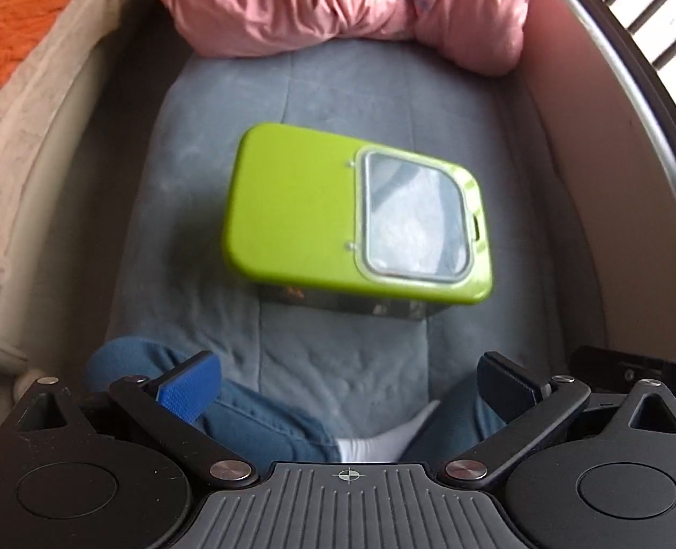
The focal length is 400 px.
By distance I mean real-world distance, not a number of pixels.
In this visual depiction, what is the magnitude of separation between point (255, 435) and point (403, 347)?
0.945 feet

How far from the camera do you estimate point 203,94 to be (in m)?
0.674

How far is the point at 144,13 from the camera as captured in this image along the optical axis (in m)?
0.996

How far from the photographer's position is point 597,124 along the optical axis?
0.674 m

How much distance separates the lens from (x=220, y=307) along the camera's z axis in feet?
1.814

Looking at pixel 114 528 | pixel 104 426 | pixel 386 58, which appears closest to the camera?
pixel 114 528

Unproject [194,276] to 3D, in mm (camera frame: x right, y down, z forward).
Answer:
(-207, 3, 554)

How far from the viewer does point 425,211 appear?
54.1 cm

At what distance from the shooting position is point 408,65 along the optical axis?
876 mm

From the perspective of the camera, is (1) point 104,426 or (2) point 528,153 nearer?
(1) point 104,426

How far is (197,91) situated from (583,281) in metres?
0.839

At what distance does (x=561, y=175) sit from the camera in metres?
0.788

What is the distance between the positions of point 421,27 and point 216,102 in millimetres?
537

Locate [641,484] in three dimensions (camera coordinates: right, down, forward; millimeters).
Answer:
(52, 38, 47)

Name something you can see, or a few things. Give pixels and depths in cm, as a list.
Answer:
- green-lidded box (293, 209): 48.2 cm

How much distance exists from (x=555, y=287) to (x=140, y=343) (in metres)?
0.737

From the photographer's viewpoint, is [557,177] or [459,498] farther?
[557,177]

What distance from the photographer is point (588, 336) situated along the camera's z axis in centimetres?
64.6
